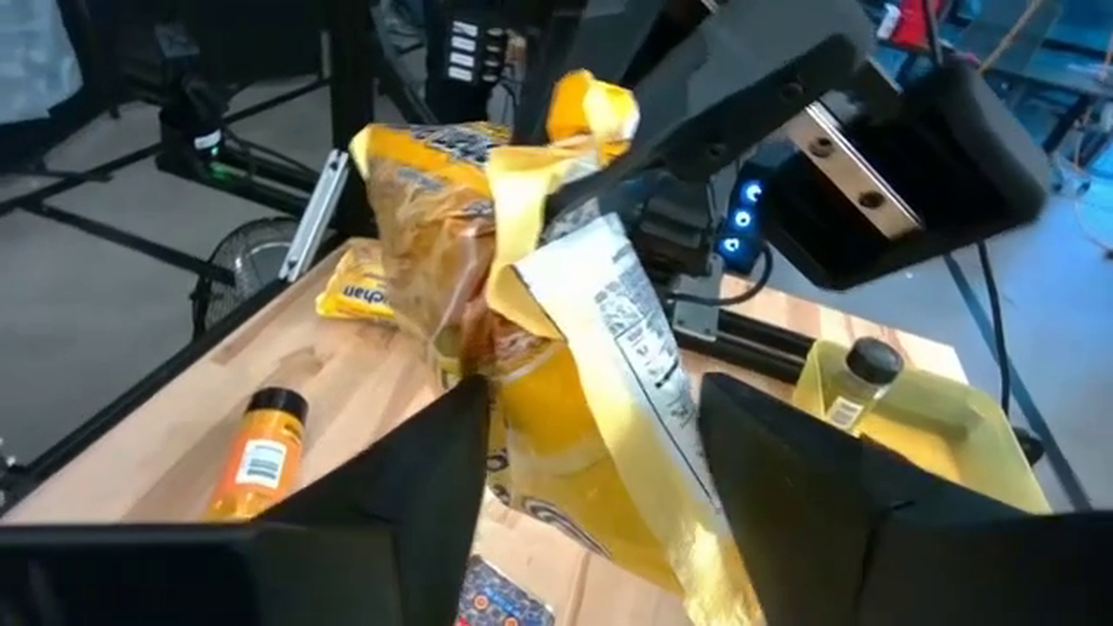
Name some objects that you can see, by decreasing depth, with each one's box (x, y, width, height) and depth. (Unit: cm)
1. yellow plastic bin: [793, 341, 257, 172]; 58.9 cm
2. bottle with black cap: [824, 337, 80, 98]; 50.5 cm
3. orange bottle: [205, 388, 103, 134]; 38.0 cm

